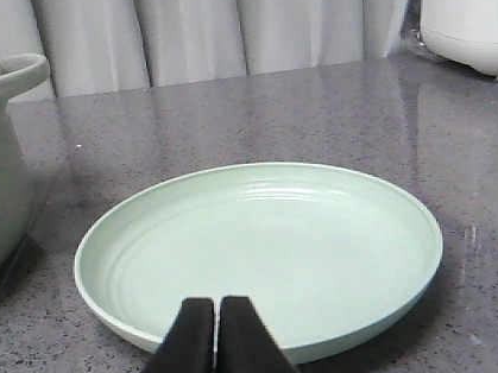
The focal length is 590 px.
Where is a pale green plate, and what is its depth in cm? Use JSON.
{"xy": [332, 250], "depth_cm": 34.3}
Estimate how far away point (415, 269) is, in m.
0.296
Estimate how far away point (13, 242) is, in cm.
36.1
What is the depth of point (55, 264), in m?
0.381
